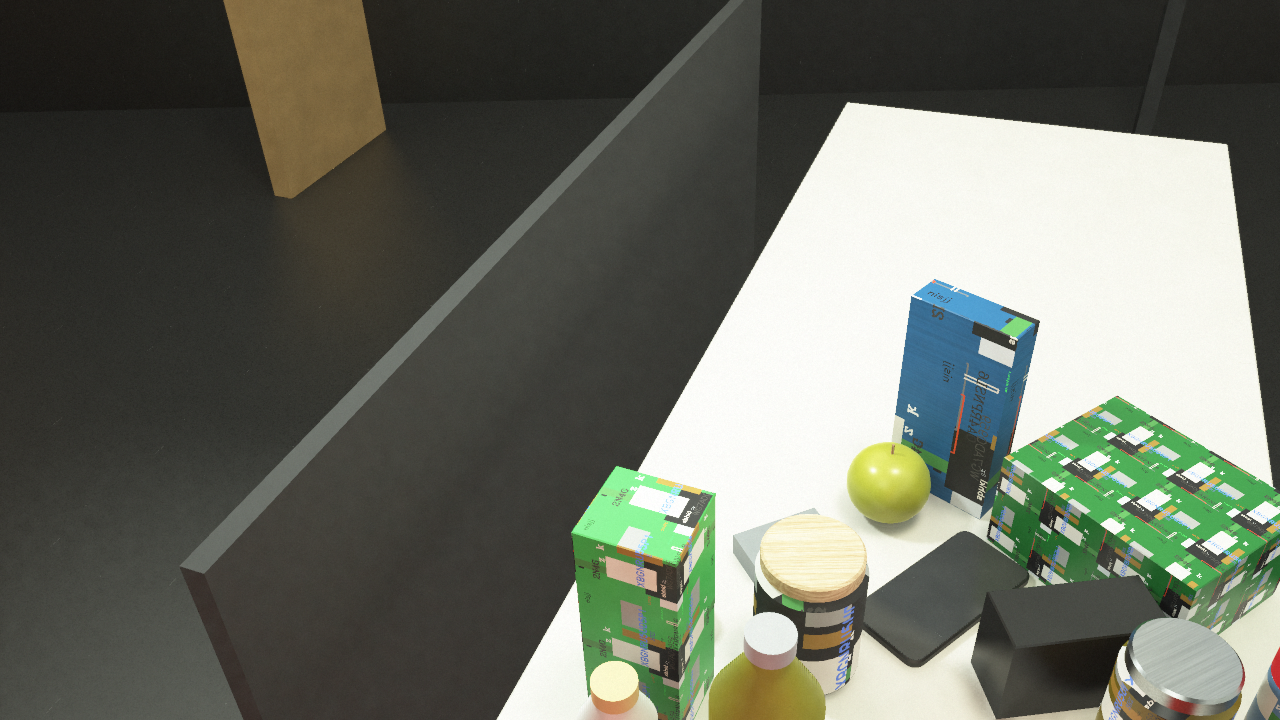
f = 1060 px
camera-to-jar near column 1174, row 675 distance:
657 millimetres.
the block near column 1056, row 643 distance from lens:
728 millimetres.
the box near column 962, row 390 depth from viewpoint:
886 millimetres.
